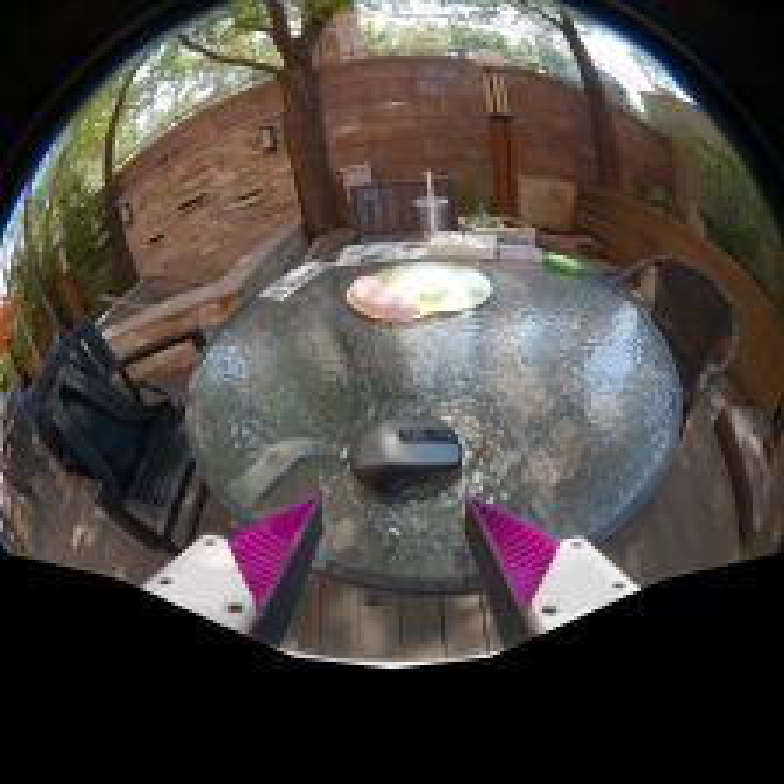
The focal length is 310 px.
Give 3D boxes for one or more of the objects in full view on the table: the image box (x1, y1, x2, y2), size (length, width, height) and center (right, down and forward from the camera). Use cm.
1. black computer mouse: [350, 416, 462, 497]; [8.9, 5.0, 3.3]; [1.1, 5.3, 24.4] cm

